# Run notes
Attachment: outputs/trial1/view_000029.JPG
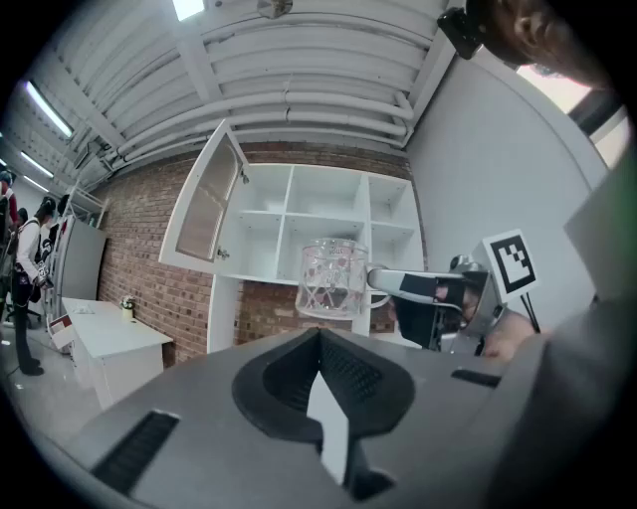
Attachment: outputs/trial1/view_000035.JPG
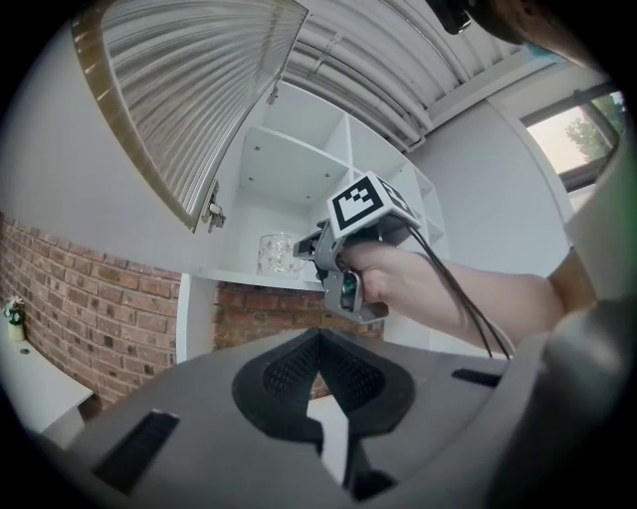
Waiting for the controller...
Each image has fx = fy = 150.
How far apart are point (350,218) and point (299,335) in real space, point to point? ~119 mm
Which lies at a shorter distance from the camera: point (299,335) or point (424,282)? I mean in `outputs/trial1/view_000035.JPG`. point (299,335)
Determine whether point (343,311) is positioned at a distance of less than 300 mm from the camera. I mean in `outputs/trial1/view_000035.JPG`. yes
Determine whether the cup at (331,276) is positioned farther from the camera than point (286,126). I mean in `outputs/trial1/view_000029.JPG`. no
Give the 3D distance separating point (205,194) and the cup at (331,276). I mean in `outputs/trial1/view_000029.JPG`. ~622 mm
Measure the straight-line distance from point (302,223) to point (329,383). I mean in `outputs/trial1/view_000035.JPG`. ~512 mm
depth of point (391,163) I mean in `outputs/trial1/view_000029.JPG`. ~1234 mm
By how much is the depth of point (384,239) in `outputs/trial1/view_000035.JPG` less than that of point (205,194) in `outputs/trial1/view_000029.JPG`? 300 mm
